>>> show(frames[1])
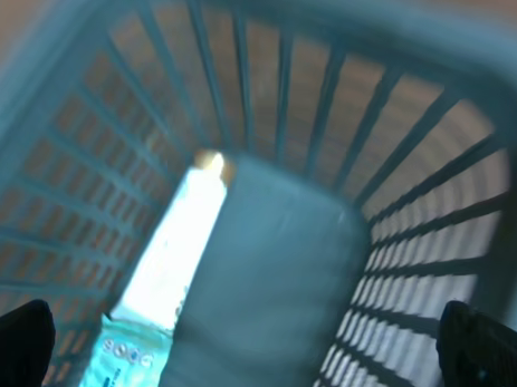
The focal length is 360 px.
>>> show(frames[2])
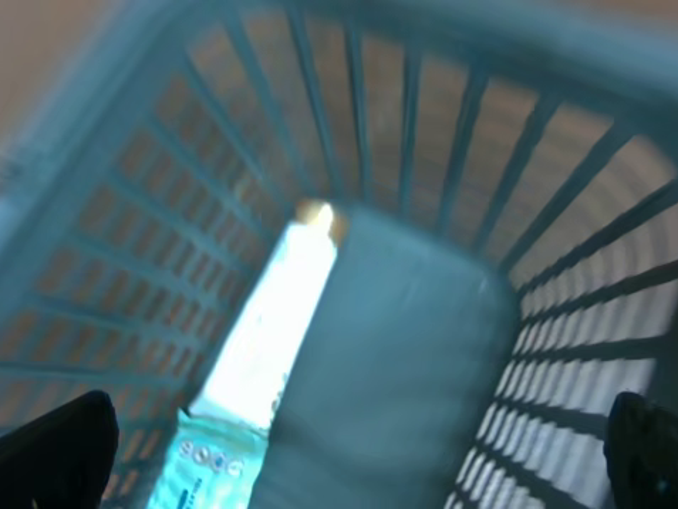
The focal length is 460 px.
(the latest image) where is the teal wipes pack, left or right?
Left.
